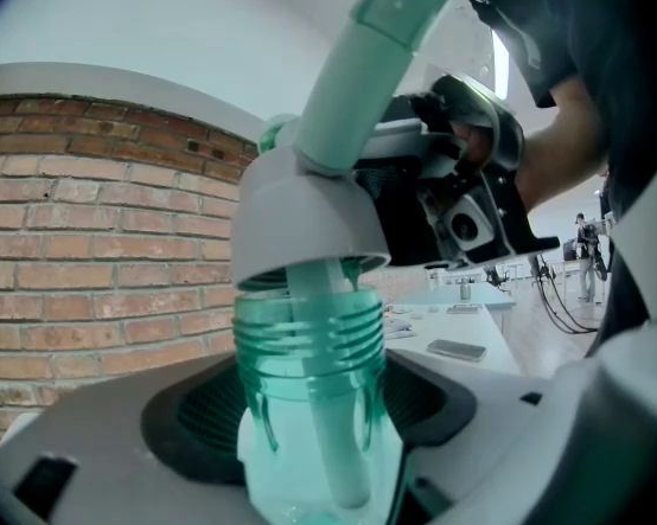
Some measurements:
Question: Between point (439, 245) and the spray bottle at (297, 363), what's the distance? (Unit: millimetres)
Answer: 121

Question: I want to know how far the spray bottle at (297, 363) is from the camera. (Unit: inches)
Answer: 2.2

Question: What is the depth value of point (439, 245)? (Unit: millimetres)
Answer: 120

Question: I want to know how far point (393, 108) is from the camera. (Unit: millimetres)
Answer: 73

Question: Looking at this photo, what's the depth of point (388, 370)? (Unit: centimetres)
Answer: 7.5

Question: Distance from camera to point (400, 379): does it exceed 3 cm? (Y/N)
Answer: Y

